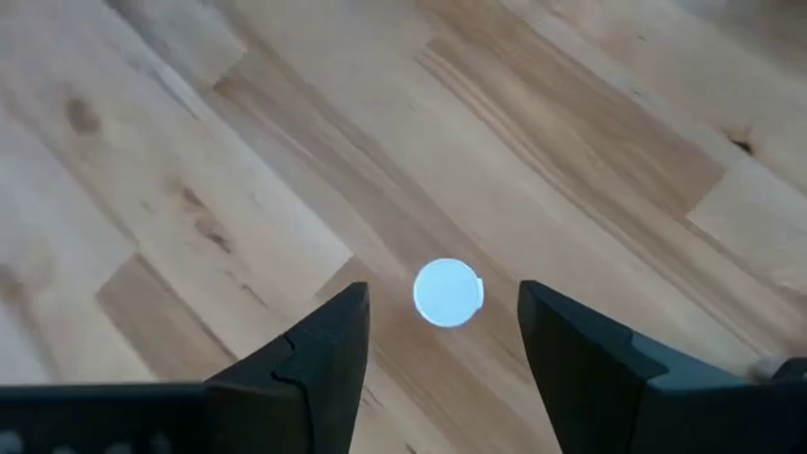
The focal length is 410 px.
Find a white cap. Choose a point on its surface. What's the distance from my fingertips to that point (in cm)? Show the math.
Where the fingertips would meet: pixel (451, 296), depth ≈ 10.9 cm
White cap: pixel (447, 289), depth ≈ 15.6 cm
Forward = object depth - fingertip depth = 15.6 - 10.9 = 4.7 cm
Right of the fingertips ≈ 0.3 cm
Down from the fingertips ≈ 0.5 cm
Straight-line distance = sqrt(forward^2 + right^2 + down^2) = sqrt(4.7^2 + 0.3^2 + 0.5^2) = 4.7 cm
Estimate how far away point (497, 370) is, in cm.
21.2
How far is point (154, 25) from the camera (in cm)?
27.3
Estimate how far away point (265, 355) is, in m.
0.067
